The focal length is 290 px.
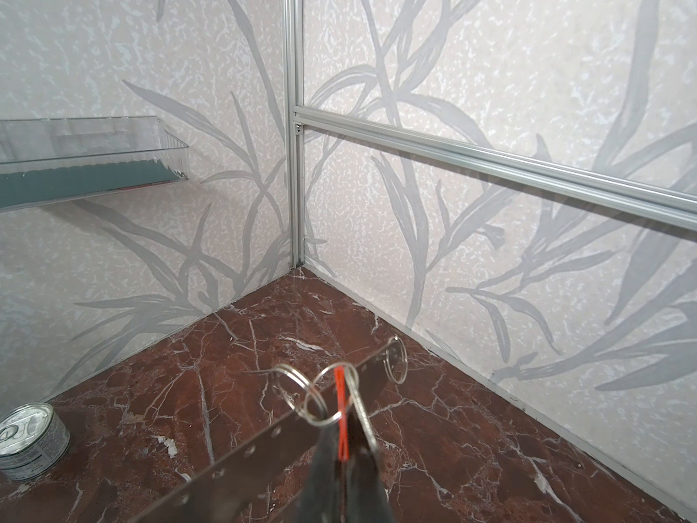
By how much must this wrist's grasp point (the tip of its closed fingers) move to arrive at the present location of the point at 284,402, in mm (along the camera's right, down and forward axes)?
(-113, 189, 434)

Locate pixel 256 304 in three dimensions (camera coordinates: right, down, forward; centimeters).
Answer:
(-23.1, 10.1, 72.6)

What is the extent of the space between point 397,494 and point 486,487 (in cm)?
13.8

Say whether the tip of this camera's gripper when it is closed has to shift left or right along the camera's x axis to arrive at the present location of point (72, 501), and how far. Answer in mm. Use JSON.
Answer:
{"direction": "left", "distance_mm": 373}

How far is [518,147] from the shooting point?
0.46 metres

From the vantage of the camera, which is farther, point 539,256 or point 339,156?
point 339,156

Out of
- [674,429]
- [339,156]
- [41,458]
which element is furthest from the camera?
[339,156]

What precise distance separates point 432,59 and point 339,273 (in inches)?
20.17

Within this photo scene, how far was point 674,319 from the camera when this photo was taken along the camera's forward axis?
1.357 feet

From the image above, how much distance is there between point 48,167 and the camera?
0.40 metres

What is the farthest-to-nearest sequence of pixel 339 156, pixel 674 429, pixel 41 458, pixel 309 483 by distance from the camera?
pixel 339 156 → pixel 674 429 → pixel 41 458 → pixel 309 483

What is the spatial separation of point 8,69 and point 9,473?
511mm

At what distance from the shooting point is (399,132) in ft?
1.75

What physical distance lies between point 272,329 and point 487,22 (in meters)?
0.64

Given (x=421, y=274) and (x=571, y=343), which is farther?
(x=421, y=274)

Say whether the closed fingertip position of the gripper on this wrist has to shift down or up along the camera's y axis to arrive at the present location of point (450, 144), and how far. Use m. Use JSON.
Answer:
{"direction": "up", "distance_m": 0.227}

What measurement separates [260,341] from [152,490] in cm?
28.4

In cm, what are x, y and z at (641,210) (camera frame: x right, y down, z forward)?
(34.8, -5.7, 36.3)

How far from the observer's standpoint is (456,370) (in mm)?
615

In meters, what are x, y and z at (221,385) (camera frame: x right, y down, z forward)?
(-0.240, 0.218, 0.545)

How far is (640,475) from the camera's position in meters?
0.50

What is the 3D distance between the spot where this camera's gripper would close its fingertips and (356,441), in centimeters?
1.6

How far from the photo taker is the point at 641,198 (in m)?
0.36

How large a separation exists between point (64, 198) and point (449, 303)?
0.66 meters

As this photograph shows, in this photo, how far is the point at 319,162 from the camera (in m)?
0.74

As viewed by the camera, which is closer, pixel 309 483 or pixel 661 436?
pixel 309 483

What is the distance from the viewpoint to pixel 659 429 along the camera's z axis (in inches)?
18.24
